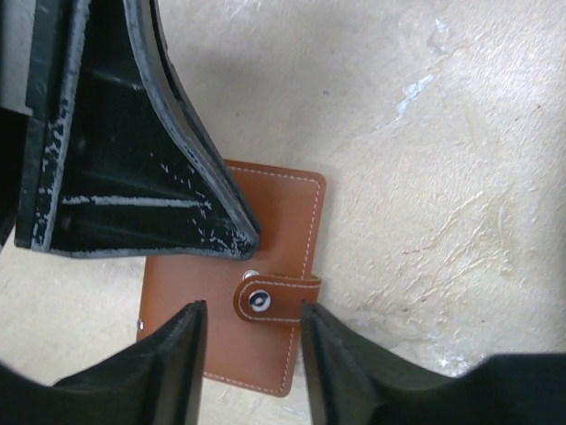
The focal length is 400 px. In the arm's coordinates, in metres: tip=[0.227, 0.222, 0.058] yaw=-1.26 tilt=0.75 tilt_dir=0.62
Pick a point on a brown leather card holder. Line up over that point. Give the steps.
Brown leather card holder: at (253, 291)
Going straight down, the gripper lands at: (273, 278)
Error right in the image ≈ -0.008 m
Error up in the image ≈ -0.005 m
Image right, in the arm's axes = (cos(yaw), sin(yaw)) = (cos(-1.26), sin(-1.26)) = (0.306, -0.952)
Image up, in the arm's axes = (-sin(yaw), cos(yaw)) = (0.952, 0.306)
Move = error right × image right + error up × image up = -0.008 × (0.306, -0.952) + (-0.005) × (0.952, 0.306) = (-0.007, 0.006) m
New position = tip + move = (0.227, 0.222) + (-0.007, 0.006) = (0.220, 0.228) m
Distance to move = √((-0.007)² + 0.006²) = 0.009 m
Lined up before the move (within 0.02 m)? 0.009 < 0.02, so yes
